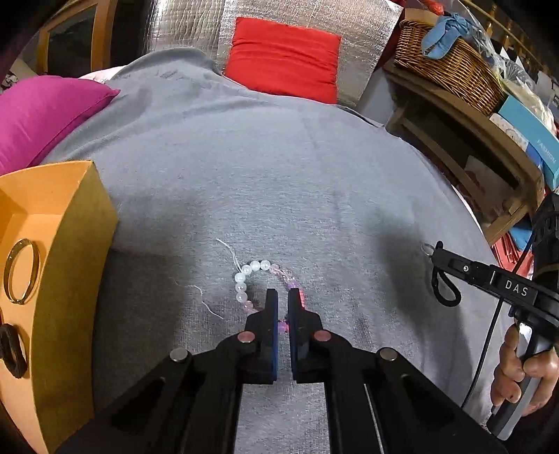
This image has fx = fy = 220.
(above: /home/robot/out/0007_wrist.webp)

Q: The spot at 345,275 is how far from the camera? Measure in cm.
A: 17.5 cm
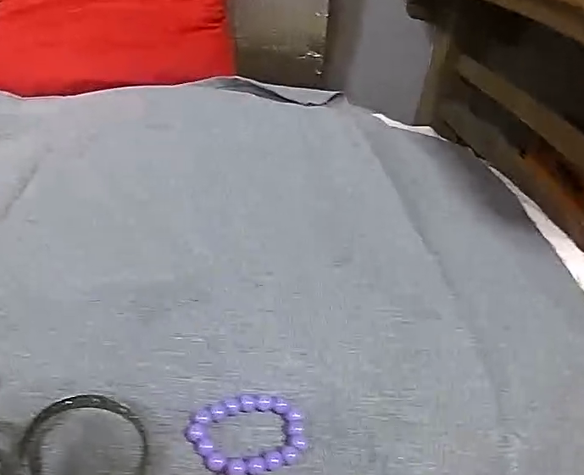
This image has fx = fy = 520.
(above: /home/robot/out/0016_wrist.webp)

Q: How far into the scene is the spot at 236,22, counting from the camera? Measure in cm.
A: 92.8 cm
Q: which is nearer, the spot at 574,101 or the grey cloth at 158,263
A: the grey cloth at 158,263
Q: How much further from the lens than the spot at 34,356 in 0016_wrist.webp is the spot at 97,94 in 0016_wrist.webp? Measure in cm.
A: 37.4 cm
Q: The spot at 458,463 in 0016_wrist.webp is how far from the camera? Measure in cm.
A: 24.0 cm
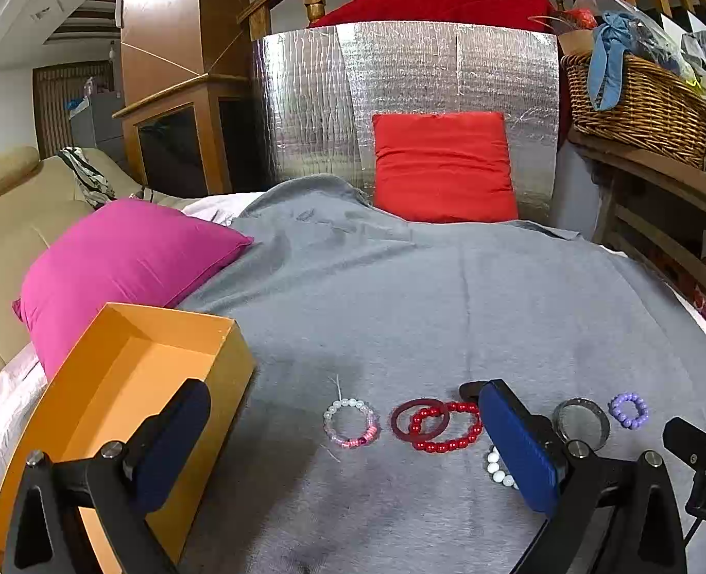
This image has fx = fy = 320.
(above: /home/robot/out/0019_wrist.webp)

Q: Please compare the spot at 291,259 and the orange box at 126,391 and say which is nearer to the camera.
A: the orange box at 126,391
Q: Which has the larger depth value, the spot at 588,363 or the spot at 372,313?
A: the spot at 372,313
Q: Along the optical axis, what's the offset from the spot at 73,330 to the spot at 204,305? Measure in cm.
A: 14.9 cm
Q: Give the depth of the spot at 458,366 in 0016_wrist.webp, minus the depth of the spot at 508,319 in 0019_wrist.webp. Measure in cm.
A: -7.5 cm
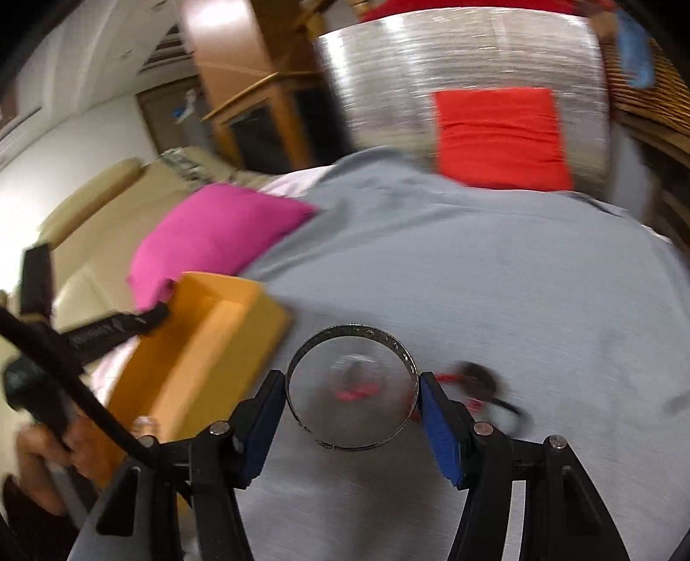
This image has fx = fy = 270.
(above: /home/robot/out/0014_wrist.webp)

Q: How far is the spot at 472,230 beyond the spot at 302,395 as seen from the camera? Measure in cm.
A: 29.5 cm
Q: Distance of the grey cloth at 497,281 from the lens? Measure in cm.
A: 28.9 cm
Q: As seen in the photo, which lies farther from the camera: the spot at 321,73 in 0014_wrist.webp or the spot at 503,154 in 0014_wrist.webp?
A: the spot at 321,73 in 0014_wrist.webp
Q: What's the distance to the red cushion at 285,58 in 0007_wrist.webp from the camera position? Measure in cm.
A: 53.2 cm
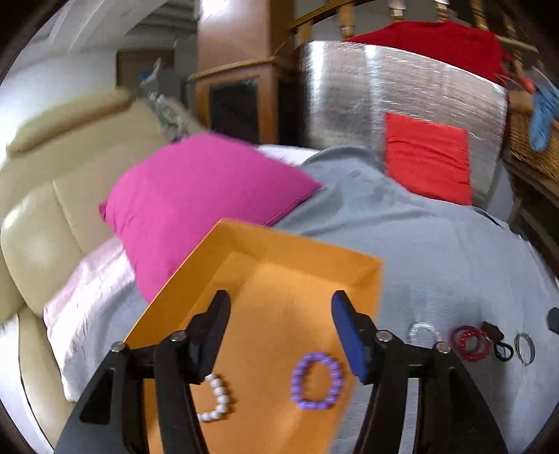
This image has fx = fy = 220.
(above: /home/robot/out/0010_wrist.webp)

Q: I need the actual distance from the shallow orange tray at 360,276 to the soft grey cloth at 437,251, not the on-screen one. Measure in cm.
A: 24.5 cm
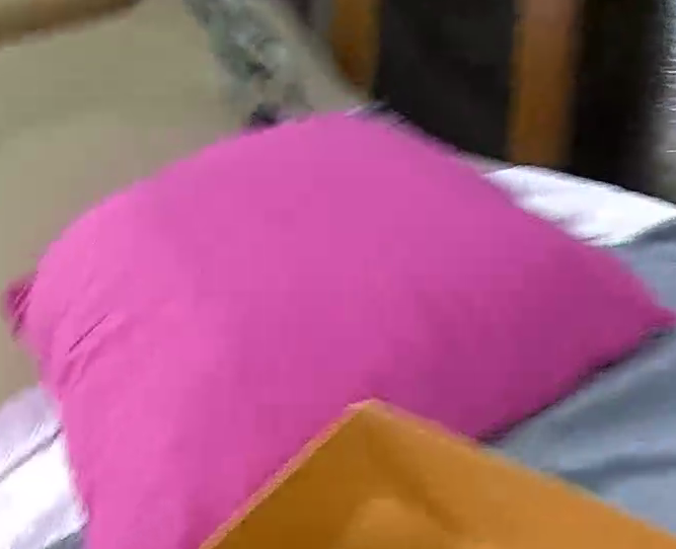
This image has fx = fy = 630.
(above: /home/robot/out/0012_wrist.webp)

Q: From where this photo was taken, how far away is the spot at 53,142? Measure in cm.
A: 58.0 cm
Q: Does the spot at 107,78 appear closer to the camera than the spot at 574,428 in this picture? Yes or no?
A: no
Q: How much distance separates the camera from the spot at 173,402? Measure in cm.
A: 28.0 cm
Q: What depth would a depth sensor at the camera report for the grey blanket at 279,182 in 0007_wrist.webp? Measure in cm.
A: 23.0 cm
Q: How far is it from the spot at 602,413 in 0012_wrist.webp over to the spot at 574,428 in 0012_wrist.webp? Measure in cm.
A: 2.7 cm
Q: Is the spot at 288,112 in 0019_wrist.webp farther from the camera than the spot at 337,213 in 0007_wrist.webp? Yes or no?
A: yes
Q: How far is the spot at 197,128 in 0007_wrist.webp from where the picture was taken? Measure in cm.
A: 27.2 cm
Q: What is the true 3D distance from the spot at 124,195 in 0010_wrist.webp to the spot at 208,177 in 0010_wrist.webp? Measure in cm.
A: 17.2 cm
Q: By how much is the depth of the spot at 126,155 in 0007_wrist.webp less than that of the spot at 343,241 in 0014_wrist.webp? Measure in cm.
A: 26.7 cm
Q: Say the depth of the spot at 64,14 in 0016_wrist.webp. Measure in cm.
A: 71.9 cm
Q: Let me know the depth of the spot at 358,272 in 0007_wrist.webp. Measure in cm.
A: 18.0 cm
